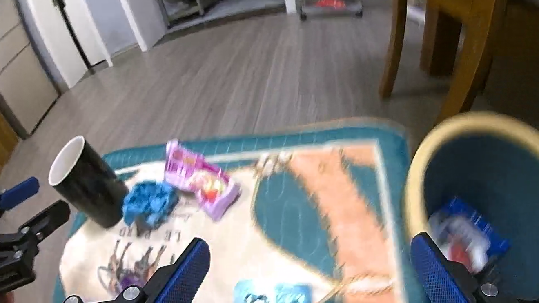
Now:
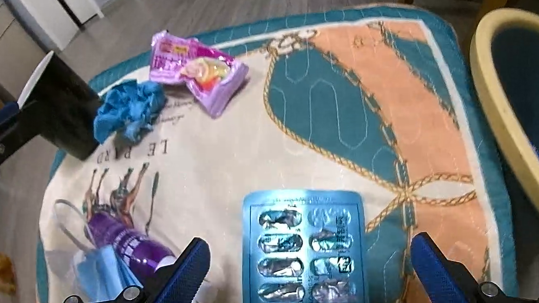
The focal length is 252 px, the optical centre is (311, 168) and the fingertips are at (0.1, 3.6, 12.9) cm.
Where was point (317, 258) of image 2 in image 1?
out of view
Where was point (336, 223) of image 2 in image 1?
out of view
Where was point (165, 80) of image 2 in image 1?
[178, 185]
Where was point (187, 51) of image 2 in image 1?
[194, 163]
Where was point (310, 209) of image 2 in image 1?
[276, 294]
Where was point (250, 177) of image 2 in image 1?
[239, 268]
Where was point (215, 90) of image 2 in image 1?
[216, 202]
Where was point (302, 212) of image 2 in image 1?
[271, 296]
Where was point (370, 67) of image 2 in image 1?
[328, 191]
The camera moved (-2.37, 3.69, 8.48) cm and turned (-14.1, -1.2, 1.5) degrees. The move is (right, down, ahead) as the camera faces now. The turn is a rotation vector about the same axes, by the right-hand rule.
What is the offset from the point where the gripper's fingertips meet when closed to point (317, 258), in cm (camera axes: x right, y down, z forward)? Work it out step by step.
Same point in image 1: out of view, so can't triangulate
Estimated depth ≈ 12.6 cm
Right of the camera ≈ 0.3 cm
Down from the camera ≈ 4.7 cm
From the fingertips = (right, down, depth) − fingertips = (0.3, 4.7, 12.6) − (0.1, 3.6, 12.9) = (0.2, 1.1, -0.3) cm
Would the fingertips close on that exact spot? yes
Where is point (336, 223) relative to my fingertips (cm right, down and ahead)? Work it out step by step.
Same point in image 1: out of view, so can't triangulate
Estimated depth ≈ 13.6 cm
Right of the camera = (x − centre x) × depth / focal length = (336 − 311) × 13.6 / 252 = 1.3 cm
Down from the camera = (y − centre y) × depth / focal length = (223 − 168) × 13.6 / 252 = 3.0 cm
From the fingertips = (right, down, depth) − fingertips = (1.3, 3.0, 13.6) − (0.1, 3.6, 12.9) = (1.2, -0.6, 0.7) cm
Would the fingertips close on that exact spot? maybe
